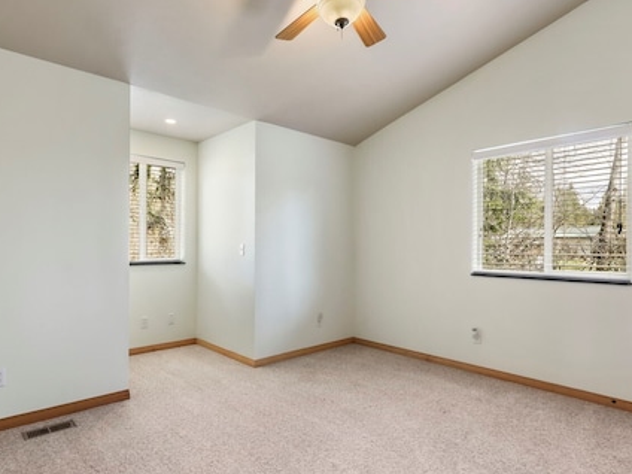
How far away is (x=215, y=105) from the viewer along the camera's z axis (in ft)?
12.2

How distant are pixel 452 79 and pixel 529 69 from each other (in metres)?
0.67

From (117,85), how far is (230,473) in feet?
9.28

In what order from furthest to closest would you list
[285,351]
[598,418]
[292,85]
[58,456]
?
[285,351] > [292,85] > [598,418] > [58,456]

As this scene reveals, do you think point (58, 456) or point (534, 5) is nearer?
point (58, 456)

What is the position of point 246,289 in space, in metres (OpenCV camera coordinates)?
(-0.71, 0.54, 4.19)

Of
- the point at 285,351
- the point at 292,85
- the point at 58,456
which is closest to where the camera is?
the point at 58,456

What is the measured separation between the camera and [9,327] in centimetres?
264

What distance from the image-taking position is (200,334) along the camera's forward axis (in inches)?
193

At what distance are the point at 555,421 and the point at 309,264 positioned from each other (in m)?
2.61

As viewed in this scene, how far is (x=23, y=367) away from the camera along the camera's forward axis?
2.69 m

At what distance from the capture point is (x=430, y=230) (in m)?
4.35

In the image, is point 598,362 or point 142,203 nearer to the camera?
point 598,362

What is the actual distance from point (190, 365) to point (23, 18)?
3.09 metres

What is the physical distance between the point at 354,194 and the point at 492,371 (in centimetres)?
245

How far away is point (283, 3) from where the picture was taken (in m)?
2.73

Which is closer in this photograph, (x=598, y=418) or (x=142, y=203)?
(x=598, y=418)

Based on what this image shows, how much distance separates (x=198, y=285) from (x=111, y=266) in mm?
1849

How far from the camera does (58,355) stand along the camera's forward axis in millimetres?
2857

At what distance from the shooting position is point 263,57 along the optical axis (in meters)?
3.21

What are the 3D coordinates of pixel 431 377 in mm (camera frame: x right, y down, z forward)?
(1043, 1288, 3828)

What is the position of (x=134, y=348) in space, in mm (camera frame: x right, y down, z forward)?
(-1991, 1217, 4459)

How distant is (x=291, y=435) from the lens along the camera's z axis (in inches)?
104
